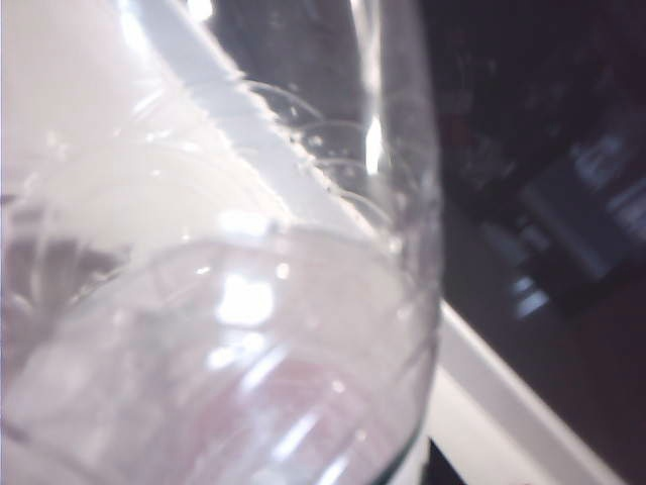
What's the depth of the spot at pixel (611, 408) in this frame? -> Roughly 19.5 inches
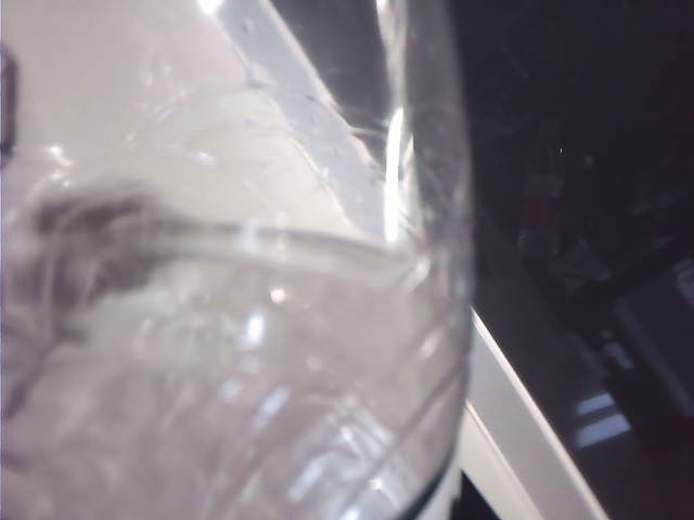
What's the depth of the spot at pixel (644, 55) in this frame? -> Roughly 15.8 inches
